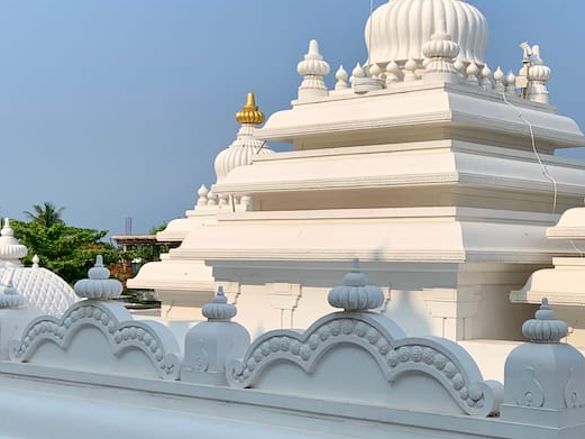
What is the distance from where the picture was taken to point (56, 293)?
19054 millimetres

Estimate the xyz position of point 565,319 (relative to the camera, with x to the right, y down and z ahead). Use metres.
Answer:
(2.44, 0.90, 9.14)

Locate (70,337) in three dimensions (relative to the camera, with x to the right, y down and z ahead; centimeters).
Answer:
(-164, 88, 793)

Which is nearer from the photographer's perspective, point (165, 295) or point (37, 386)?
point (37, 386)

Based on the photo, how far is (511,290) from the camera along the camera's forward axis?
9.46 meters

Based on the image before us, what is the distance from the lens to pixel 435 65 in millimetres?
9988

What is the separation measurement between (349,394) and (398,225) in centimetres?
342

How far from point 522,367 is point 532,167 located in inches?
205

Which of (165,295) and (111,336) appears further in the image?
(165,295)

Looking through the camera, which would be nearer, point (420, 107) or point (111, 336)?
point (111, 336)

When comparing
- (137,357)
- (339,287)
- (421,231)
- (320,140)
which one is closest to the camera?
(339,287)

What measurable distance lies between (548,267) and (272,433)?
14.0 ft

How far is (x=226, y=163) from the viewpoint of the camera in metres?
15.1

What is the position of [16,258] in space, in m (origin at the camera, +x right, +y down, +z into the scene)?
(-4.87, 0.70, 19.02)

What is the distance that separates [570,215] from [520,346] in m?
4.21

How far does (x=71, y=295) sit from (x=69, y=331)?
12.6 m

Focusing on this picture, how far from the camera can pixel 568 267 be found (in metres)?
8.85

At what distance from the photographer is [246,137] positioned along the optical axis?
14948 millimetres

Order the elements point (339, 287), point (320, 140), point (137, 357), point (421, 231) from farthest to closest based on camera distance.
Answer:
1. point (320, 140)
2. point (421, 231)
3. point (137, 357)
4. point (339, 287)

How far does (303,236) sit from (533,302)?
2.25 meters

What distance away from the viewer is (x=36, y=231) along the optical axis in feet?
141

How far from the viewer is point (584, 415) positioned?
5.27 meters

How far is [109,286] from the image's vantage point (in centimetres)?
792
